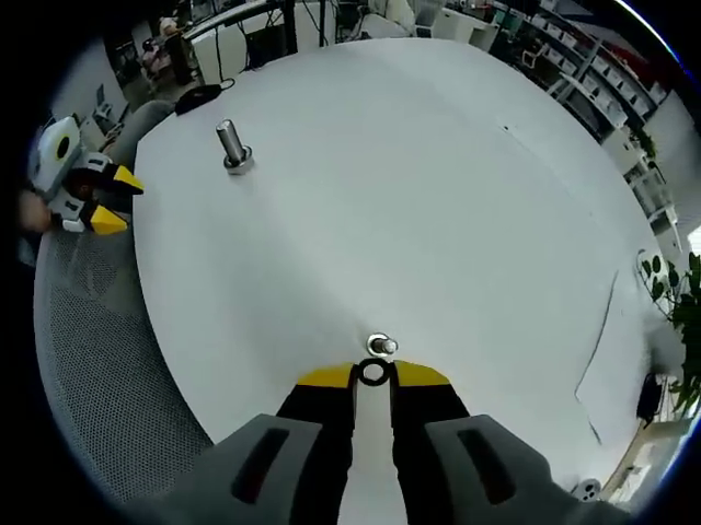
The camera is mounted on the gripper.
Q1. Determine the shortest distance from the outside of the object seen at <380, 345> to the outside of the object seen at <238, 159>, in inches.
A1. 9

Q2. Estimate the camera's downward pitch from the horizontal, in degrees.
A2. 70

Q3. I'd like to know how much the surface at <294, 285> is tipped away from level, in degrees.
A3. 0

